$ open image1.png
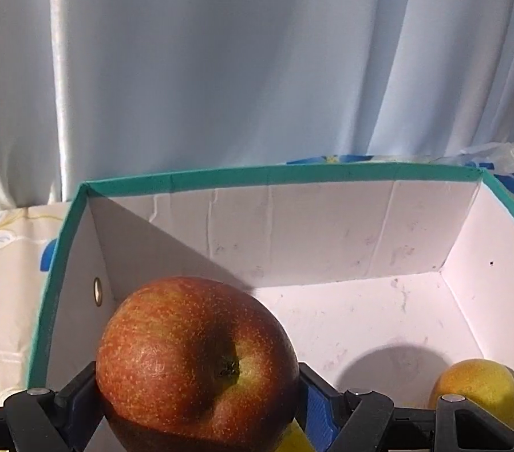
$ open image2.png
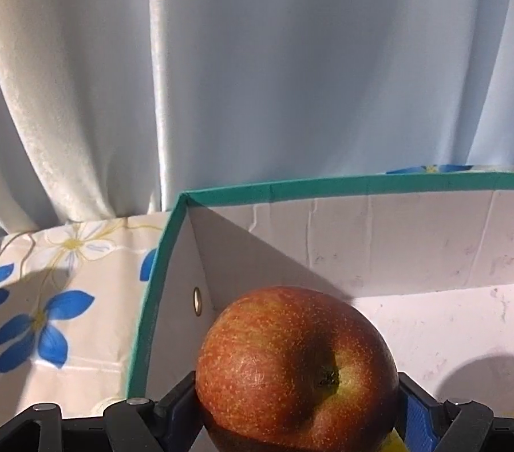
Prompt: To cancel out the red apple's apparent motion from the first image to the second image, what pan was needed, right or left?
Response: Right

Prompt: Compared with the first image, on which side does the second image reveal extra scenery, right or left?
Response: Left

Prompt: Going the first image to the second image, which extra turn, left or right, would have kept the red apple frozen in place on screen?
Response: Right

